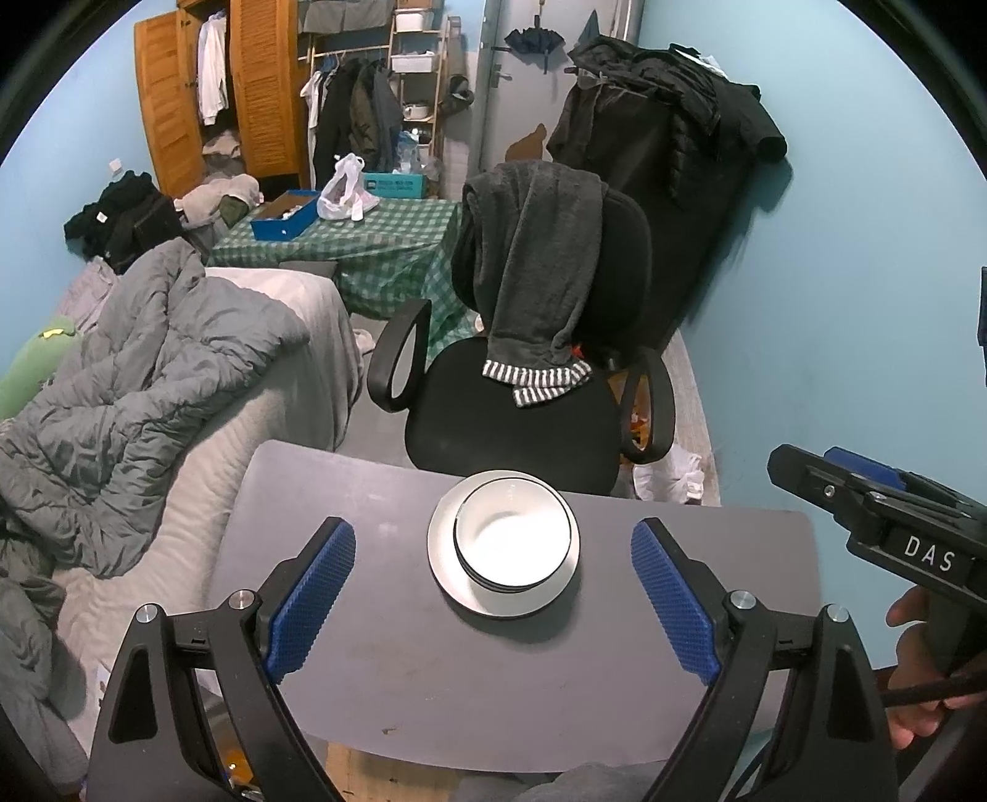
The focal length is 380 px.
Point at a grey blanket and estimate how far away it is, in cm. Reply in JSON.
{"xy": [536, 215], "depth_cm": 68.2}
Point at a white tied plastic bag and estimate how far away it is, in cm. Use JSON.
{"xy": [344, 198], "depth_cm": 136.6}
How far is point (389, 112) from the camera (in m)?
1.360
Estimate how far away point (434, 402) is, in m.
0.801
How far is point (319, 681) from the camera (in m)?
0.318
